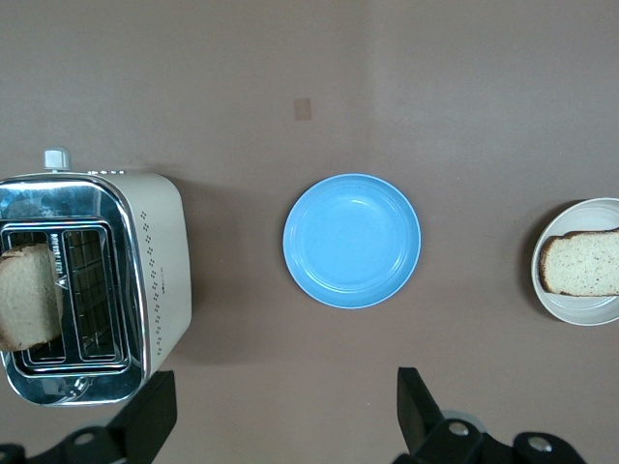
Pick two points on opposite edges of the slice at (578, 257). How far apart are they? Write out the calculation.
Physical size ≈ 10.0 cm
Edge pixels: (578, 231), (578, 296)
Apparent size = 296 - 231 = 65 px
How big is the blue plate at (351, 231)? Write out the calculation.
Physical size ≈ 19.7 cm
Edge pixels: (283, 241), (420, 241)
Apparent size = 420 - 283 = 137 px
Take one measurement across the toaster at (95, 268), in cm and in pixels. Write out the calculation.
Physical size ≈ 25.0 cm
Edge pixels: (94, 171), (98, 403)
Apparent size = √((98 - 94)² + (403 - 171)²) = 232 px
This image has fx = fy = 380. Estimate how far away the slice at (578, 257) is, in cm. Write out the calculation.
Depth = focal length × physical size / apparent size = 380 × 10.0 / 65 = 58.5 cm
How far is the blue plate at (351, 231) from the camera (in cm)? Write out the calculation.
Depth = focal length × physical size / apparent size = 380 × 19.7 / 137 = 54.6 cm
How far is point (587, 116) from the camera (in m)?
0.537
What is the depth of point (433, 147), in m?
0.539
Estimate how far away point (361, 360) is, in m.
0.594
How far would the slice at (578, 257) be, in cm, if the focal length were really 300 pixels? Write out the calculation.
Depth = focal length × physical size / apparent size = 300 × 10.0 / 65 = 46.2 cm
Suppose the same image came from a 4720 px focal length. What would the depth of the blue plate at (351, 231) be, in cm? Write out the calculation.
Depth = focal length × physical size / apparent size = 4720 × 19.7 / 137 = 678.7 cm
